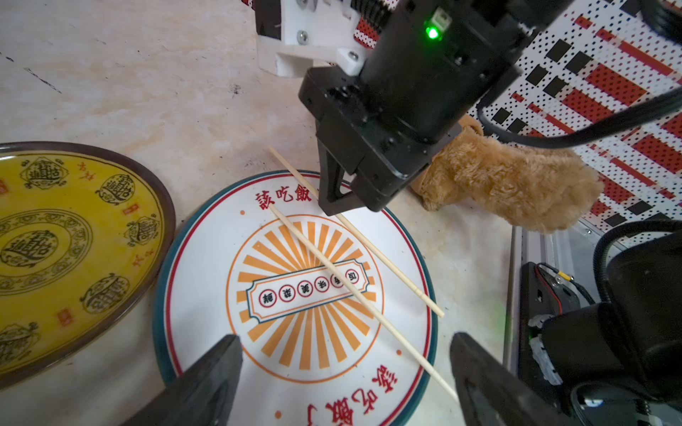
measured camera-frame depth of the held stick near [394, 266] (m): 0.22
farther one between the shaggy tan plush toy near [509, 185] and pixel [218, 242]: shaggy tan plush toy near [509, 185]
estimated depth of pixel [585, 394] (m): 0.20
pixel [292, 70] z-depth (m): 0.16
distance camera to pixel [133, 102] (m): 0.24
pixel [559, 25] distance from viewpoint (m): 0.33
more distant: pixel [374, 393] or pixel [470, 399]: pixel [374, 393]
